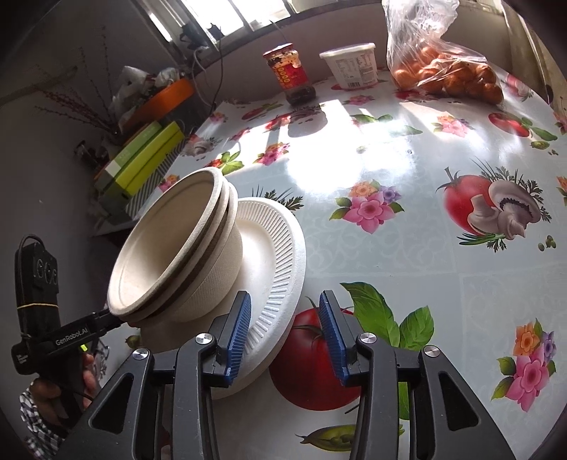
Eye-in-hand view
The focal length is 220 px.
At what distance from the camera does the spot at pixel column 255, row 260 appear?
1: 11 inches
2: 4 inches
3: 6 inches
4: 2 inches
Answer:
3: 6 inches
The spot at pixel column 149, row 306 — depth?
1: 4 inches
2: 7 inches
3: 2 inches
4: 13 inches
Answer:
1: 4 inches
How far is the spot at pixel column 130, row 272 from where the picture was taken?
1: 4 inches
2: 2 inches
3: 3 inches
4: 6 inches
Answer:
4: 6 inches
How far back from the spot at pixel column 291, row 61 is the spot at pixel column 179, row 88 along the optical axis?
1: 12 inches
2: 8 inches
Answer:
2: 8 inches
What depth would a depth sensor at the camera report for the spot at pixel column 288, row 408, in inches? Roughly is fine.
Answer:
4 inches.
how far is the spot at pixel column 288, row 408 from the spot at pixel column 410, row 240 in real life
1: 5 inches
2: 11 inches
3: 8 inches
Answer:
1: 5 inches
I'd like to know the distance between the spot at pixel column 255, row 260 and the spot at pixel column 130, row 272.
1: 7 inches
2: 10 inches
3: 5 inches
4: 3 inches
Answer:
3: 5 inches
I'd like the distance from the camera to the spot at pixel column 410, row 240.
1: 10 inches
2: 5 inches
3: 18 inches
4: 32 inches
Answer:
2: 5 inches
